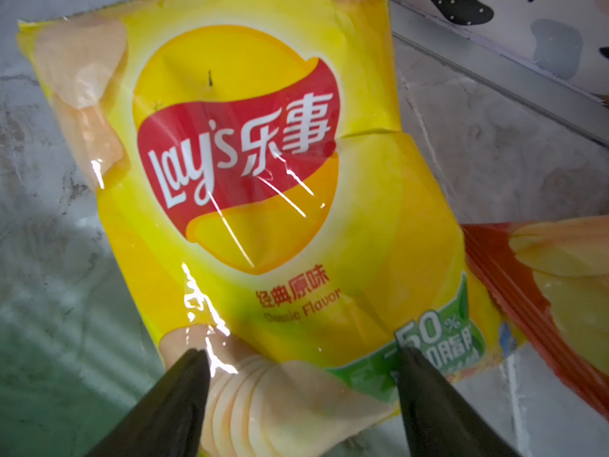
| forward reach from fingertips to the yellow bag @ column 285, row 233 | 1.6 centimeters |
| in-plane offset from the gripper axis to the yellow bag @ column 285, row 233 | 0.7 centimeters left and 3.7 centimeters up |
